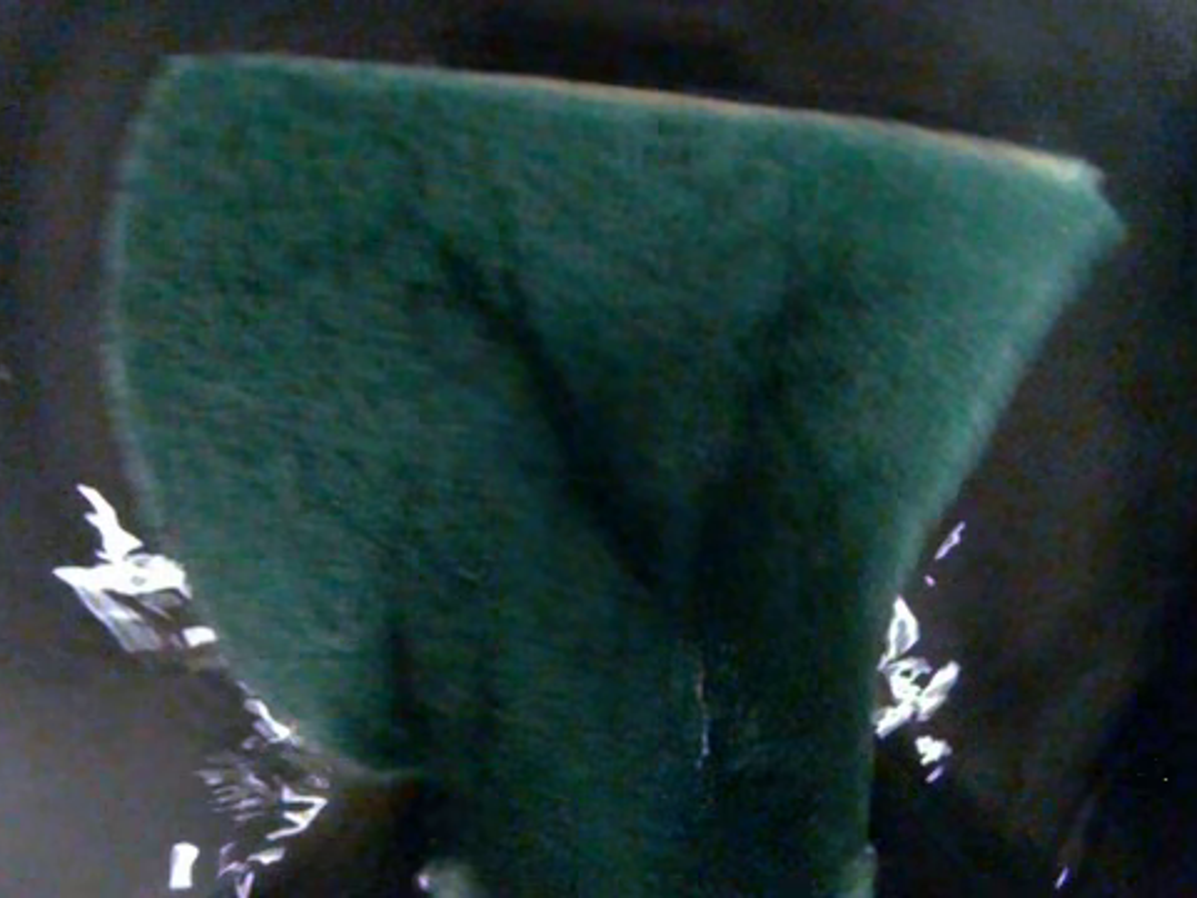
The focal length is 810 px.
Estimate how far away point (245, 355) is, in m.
0.086
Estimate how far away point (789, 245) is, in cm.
8.7
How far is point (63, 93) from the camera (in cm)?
7.9
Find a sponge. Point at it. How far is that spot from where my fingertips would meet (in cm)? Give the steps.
Where the fingertips would meet: pixel (652, 737), depth: about 9.5 cm
Sponge: pixel (572, 345), depth: about 8.9 cm
Ahead = object depth - fingertip depth = 8.9 - 9.5 = -0.6 cm
Right of the fingertips: about -0.9 cm
Down from the fingertips: about -4.5 cm
Distance = sqrt(ahead^2 + right^2 + down^2) = sqrt((-0.6)^2 + (-0.9)^2 + (-4.5)^2) = 4.6 cm
